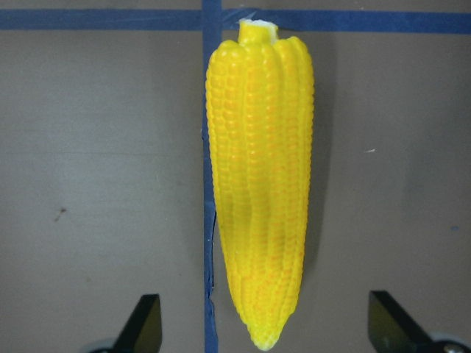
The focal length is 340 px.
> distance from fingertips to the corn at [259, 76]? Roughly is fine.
10cm.
